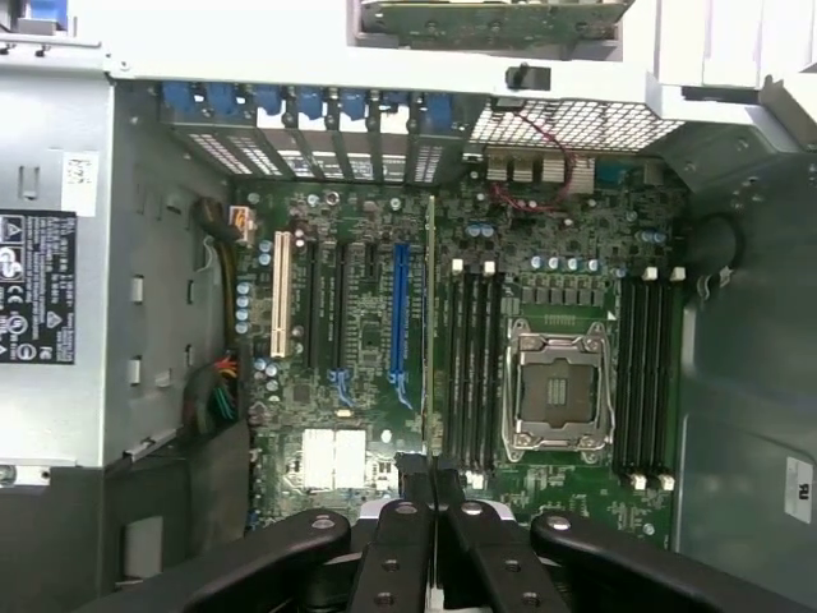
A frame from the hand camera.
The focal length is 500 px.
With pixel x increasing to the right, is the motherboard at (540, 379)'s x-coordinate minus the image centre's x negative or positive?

positive

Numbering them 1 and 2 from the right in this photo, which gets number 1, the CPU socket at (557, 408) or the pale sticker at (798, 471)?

the pale sticker

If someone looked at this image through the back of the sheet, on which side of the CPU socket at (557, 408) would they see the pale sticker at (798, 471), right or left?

left

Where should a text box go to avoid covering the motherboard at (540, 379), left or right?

left

